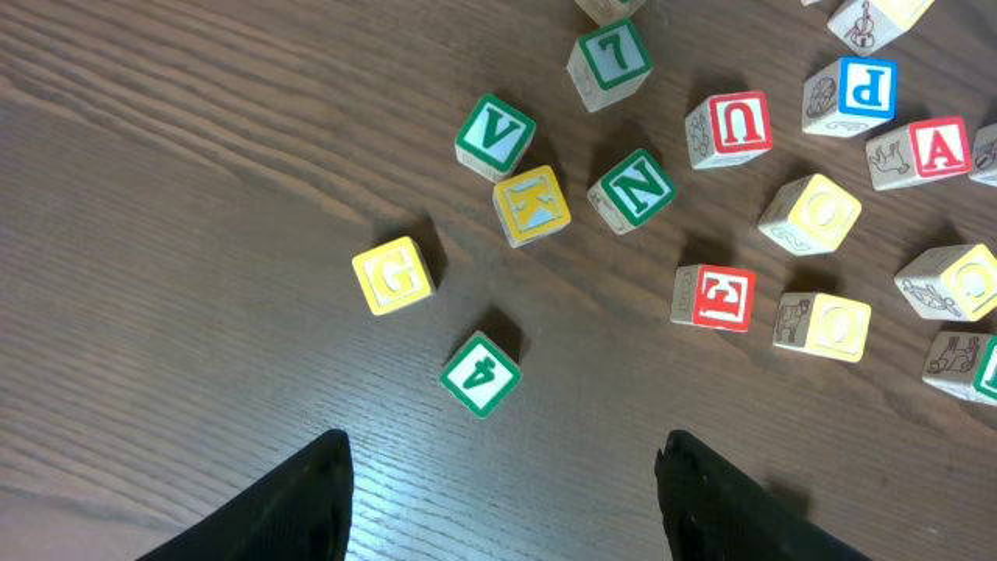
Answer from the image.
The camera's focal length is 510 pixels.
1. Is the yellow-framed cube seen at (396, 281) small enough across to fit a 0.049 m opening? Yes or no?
yes
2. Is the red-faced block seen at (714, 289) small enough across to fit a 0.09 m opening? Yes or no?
yes
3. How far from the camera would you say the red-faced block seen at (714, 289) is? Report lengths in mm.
247 mm
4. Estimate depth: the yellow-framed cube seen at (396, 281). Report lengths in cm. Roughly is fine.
24 cm
